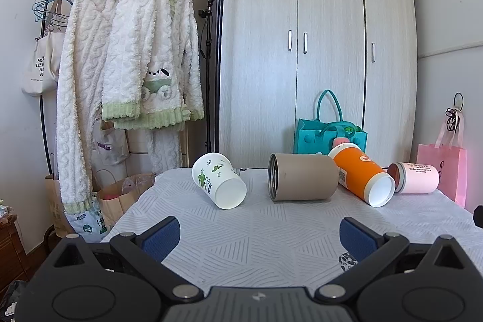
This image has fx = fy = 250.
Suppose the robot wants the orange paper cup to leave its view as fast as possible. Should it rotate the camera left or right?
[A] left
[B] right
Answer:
A
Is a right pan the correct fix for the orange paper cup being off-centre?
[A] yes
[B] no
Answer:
A
